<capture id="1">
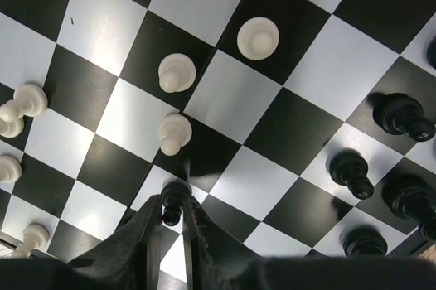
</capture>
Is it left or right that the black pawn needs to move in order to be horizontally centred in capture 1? left
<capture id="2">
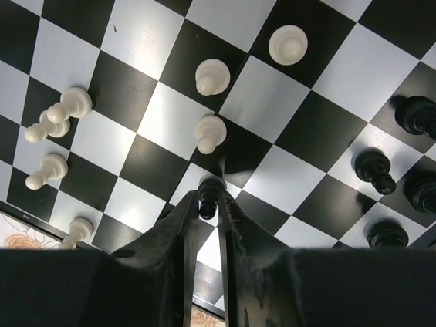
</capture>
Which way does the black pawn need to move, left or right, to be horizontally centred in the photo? left
